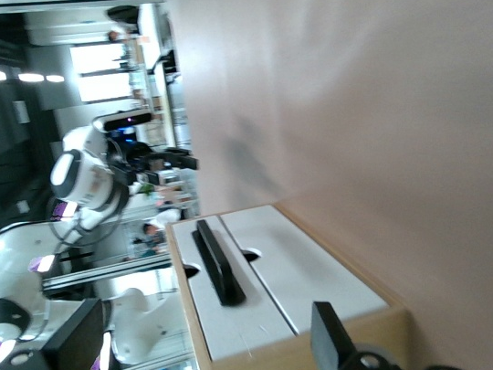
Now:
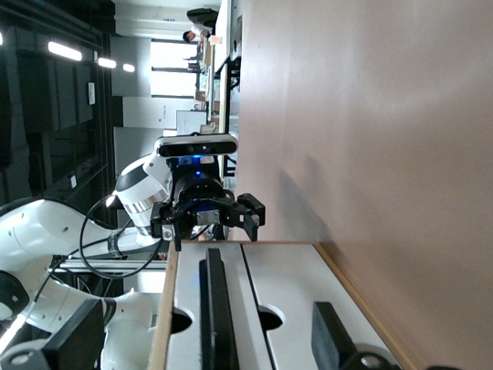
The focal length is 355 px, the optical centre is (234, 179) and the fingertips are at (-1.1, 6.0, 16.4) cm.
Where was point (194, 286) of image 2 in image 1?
[193, 248]
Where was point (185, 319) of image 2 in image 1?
[193, 269]
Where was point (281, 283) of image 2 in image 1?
[254, 233]
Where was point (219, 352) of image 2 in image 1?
[226, 274]
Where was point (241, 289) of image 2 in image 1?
[226, 243]
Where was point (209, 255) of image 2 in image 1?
[199, 225]
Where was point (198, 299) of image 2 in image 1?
[199, 255]
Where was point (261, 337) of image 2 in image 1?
[248, 266]
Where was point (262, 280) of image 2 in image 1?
[240, 235]
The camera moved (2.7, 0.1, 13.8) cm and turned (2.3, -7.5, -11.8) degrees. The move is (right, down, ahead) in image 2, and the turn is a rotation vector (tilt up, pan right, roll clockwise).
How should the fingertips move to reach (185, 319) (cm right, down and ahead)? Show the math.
Match in image 1: (193, 269)
Lens distortion: small
With the camera's turn undone = (193, 269) rotated by (-2.3, 7.5, 11.8) degrees = (220, 278)
Parallax in y = 278 - 319 = -41 px
Pixels from centre = 278 - 179 = 99 px
Depth = (focal length * move down - pixels from centre * move ahead) / parallax = (355 * 0.1 - 99 * 13.8) / (-41) = (35.5 - 1366.2) / (-41) = -1330.7 / (-41) = 32.5 cm
Right of the camera = (x - centre x) * depth / focal length = (185 - 234) * 32.5 / 355 = -4.5 cm
Down from the camera = (y - centre y) * depth / focal length = (319 - 179) * 32.5 / 355 = 12.8 cm
From the fingertips = (right, down, depth) - fingertips = (-4.5, 12.8, 32.5) - (-1.1, 6.0, 16.4) = (-3.4, 6.8, 16.1) cm
Would closing now pinch that exact spot? no
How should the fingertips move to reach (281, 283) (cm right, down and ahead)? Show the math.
Match in image 1: (254, 233)
Lens distortion: small
With the camera's turn undone = (254, 233) rotated by (-2.3, 7.5, 11.8) degrees = (288, 256)
Parallax in y = 256 - 283 = -27 px
Pixels from centre = 256 - 179 = 77 px
Depth = (focal length * move down - pixels from centre * move ahead) / parallax = (355 * 0.1 - 77 * 13.8) / (-27) = (35.5 - 1062.6) / (-27) = -1027.1 / (-27) = 38.0 cm
Right of the camera = (x - centre x) * depth / focal length = (281 - 234) * 38.0 / 355 = 5.0 cm
Down from the camera = (y - centre y) * depth / focal length = (283 - 179) * 38.0 / 355 = 11.1 cm
From the fingertips = (right, down, depth) - fingertips = (5.0, 11.1, 38.0) - (-1.1, 6.0, 16.4) = (6.1, 5.1, 21.6) cm
Would closing now pinch that exact spot? no
